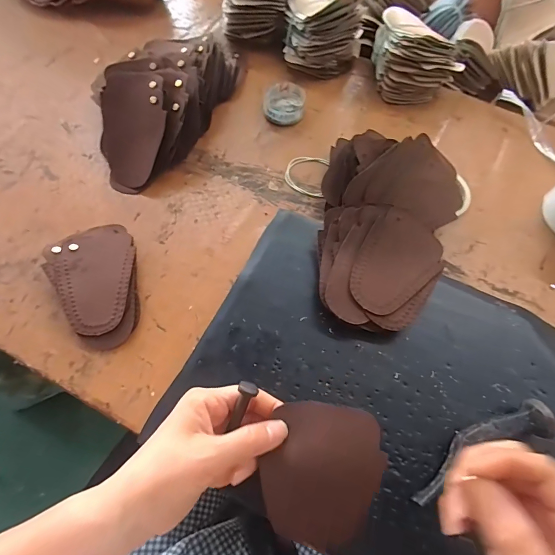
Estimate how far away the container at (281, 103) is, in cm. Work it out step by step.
Edge pixels: (284, 81), (284, 126)
Real size ≈ 7.0 cm
Apparent size = 126 - 81 = 45 px
Focal length ≈ 360 px
Distance = focal length · real size / apparent size = 360 · 7.0 / 45 = 56.0 cm
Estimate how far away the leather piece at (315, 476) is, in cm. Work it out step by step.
Edge pixels: (322, 402), (322, 552)
Real size ≈ 11.2 cm
Apparent size = 552 - 402 = 150 px
Distance = focal length · real size / apparent size = 360 · 11.2 / 150 = 26.9 cm
